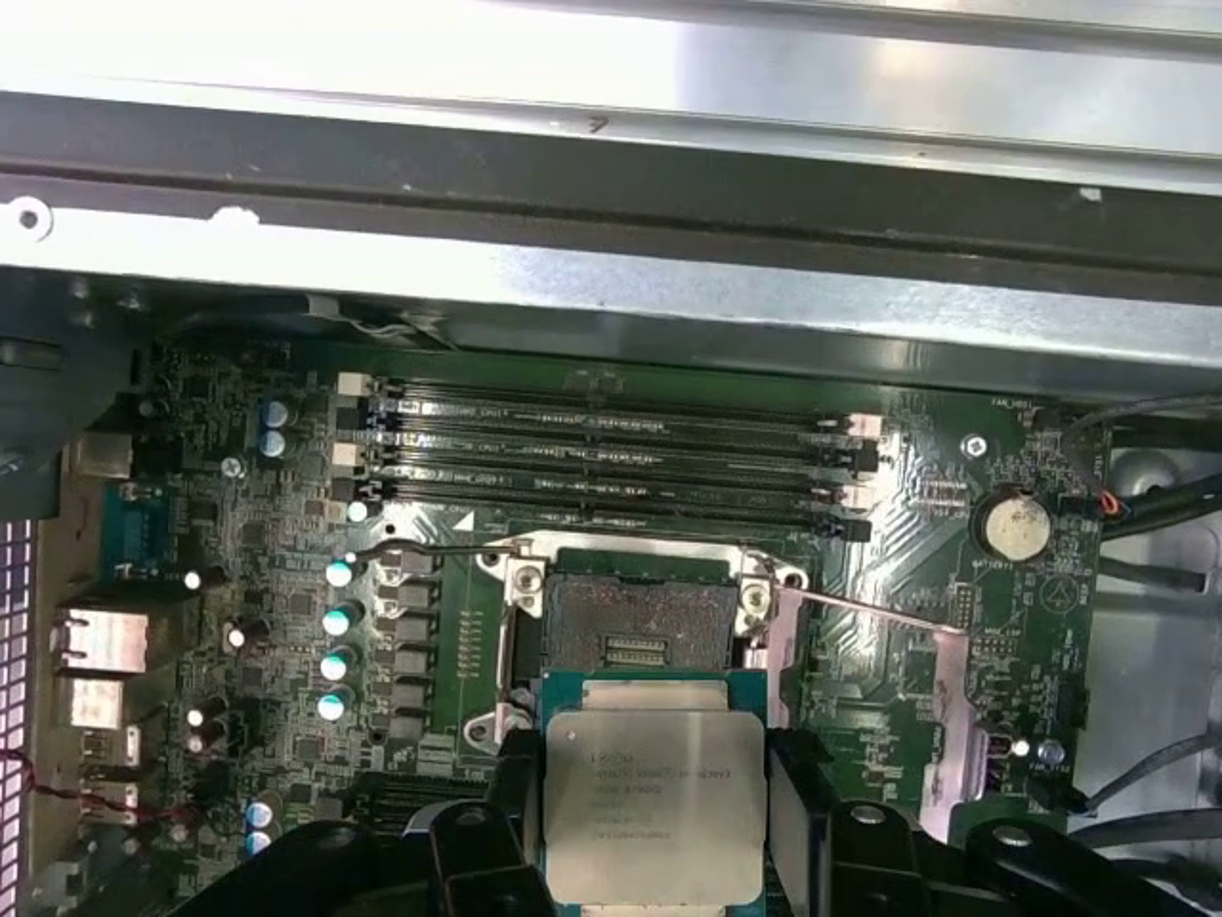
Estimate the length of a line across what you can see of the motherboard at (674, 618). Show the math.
Physical size: about 28.4 cm
Endpoints: (149, 618), (1089, 618)
Size in pixels = 1089 - 149 = 940 px
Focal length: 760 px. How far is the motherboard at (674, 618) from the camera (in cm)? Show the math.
Distance = focal length * physical size / size in pixels = 760 * 28.4 / 940 = 23.0 cm
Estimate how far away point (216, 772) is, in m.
0.24
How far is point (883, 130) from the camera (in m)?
0.25
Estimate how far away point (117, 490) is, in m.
0.23
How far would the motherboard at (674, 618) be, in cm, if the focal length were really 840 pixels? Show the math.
Distance = focal length * physical size / size in pixels = 840 * 28.4 / 940 = 25.4 cm
